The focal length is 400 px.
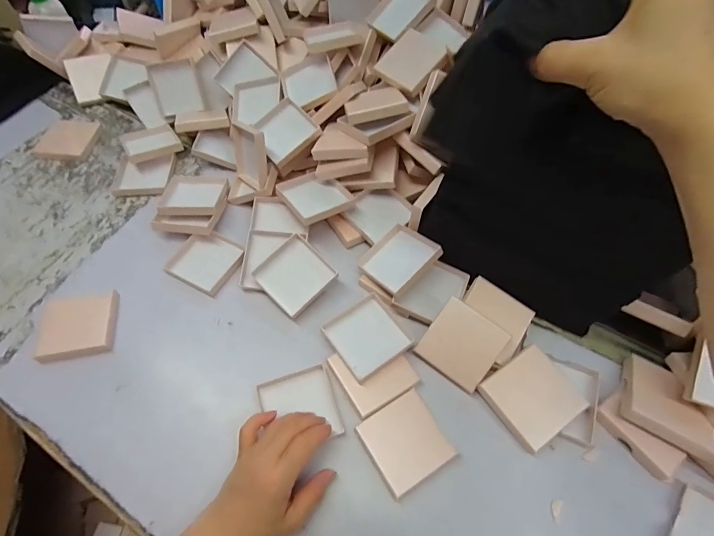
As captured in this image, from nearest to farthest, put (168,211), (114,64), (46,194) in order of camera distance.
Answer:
1. (168,211)
2. (46,194)
3. (114,64)

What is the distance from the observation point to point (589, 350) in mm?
447

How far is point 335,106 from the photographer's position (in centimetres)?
52.1

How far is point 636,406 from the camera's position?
1.242 ft

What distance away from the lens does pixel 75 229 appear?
1.772 ft

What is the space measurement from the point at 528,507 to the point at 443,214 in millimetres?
296

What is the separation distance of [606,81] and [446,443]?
328 millimetres

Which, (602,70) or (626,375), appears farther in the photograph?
(626,375)

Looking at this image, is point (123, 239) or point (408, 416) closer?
point (408, 416)

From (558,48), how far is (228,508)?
409 millimetres

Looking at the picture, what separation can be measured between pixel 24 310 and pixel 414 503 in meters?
0.492

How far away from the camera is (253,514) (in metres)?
0.320

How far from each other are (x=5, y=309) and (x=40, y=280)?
0.047m

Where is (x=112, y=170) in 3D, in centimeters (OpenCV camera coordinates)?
(-36.0, -14.3, 58.6)

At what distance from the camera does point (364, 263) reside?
0.487 m

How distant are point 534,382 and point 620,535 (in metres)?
0.143

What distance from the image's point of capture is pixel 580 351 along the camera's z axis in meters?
0.447

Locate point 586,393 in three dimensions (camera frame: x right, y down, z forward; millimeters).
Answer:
(239, 131, 409)

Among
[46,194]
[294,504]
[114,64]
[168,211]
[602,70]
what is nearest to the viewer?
[602,70]

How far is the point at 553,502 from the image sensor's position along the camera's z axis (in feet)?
1.210

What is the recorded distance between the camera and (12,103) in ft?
2.224

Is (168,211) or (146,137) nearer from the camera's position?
(168,211)

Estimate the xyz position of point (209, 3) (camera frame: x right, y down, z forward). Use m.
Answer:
(-0.233, -0.420, 0.634)
